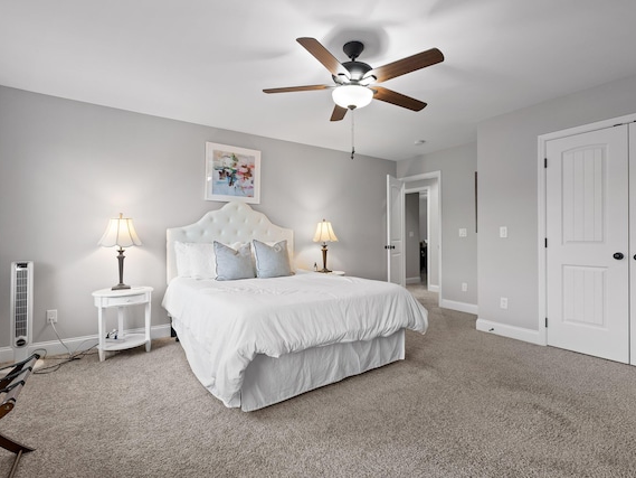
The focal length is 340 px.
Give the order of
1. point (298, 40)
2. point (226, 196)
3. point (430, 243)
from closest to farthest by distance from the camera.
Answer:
point (298, 40), point (226, 196), point (430, 243)

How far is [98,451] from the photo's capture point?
1.76 meters

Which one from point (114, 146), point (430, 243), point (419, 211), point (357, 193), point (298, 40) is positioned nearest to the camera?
point (298, 40)

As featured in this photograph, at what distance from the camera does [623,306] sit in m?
2.89

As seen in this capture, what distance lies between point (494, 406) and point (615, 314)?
176 cm

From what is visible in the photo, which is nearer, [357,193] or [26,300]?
[26,300]

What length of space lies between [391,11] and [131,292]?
3.06m

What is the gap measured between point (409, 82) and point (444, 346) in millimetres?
2533

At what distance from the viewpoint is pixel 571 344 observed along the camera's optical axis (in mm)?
3225

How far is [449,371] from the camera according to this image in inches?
108

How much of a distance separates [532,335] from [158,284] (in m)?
4.07

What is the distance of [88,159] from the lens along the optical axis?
3.42 m

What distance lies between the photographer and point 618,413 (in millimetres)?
2058

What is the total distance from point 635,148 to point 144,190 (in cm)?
469

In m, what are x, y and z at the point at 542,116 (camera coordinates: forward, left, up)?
(3.39, -2.31, 1.25)

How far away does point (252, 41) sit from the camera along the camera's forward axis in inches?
93.2

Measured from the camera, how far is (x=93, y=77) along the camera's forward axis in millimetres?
2903

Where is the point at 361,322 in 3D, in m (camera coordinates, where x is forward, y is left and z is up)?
(2.50, -0.33, -0.62)

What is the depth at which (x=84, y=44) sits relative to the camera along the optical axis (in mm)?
2416

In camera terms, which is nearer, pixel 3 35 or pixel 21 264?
pixel 3 35

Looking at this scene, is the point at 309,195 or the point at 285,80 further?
the point at 309,195

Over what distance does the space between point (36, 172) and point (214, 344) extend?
100 inches

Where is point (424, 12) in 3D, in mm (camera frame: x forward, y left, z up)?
(2039, -650, 1379)
